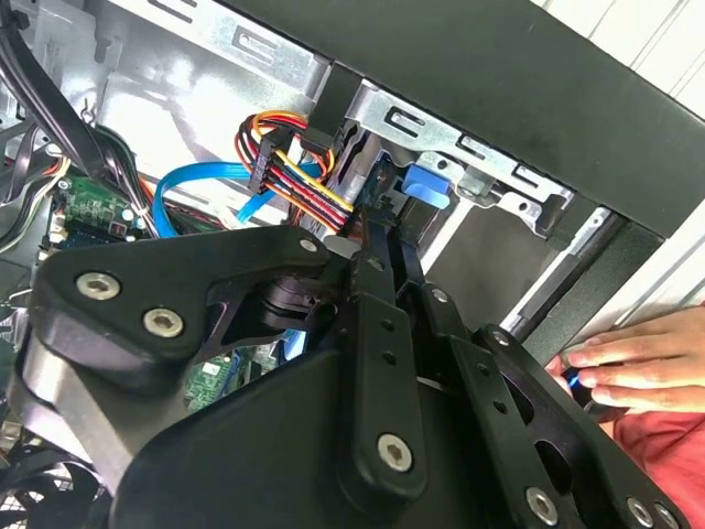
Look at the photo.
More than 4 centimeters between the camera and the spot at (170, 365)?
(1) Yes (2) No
(1)
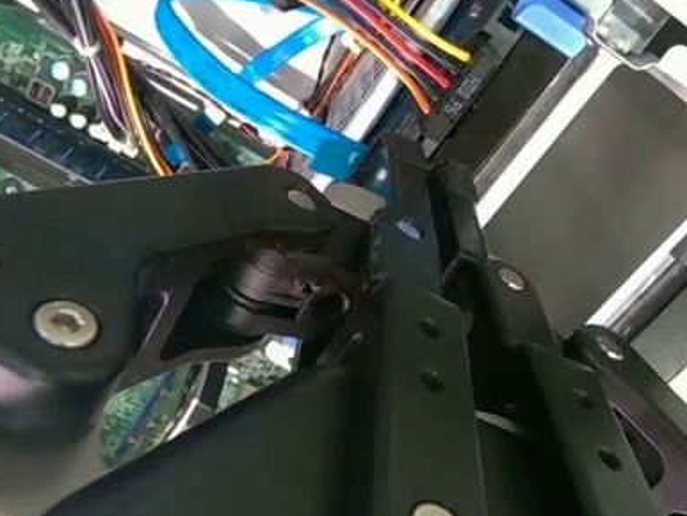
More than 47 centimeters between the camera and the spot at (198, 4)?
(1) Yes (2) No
(2)
